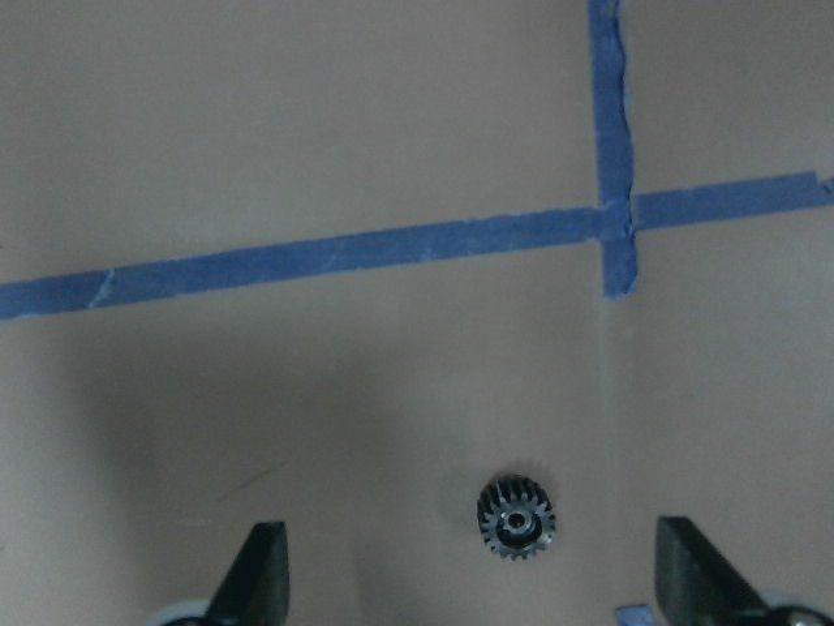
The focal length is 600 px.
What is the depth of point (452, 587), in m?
0.188
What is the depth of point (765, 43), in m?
0.155
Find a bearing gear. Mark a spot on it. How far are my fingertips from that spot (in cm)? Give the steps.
Where the fingertips would meet: at (467, 532), depth ~ 16.0 cm
Bearing gear: at (516, 521), depth ~ 17.8 cm
Forward = object depth - fingertip depth = 17.8 - 16.0 = 1.8 cm
Right of the fingertips ~ 1.6 cm
Down from the fingertips ~ 0.3 cm
Distance = sqrt(forward**2 + right**2 + down**2) = sqrt(1.8**2 + 1.6**2 + 0.3**2) = 2.4 cm
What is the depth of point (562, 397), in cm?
17.5
